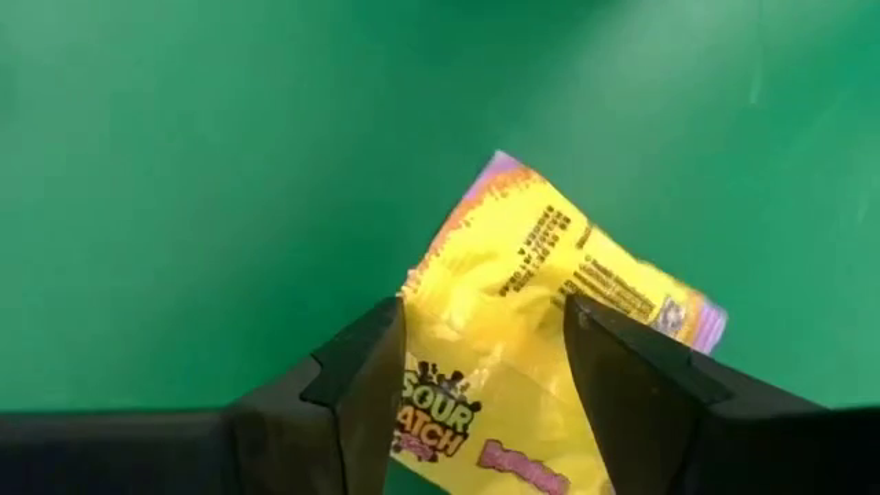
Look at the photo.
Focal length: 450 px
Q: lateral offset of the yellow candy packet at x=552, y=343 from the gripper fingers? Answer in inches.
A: 0.6 to the right
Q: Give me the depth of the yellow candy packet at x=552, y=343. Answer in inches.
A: 4.2
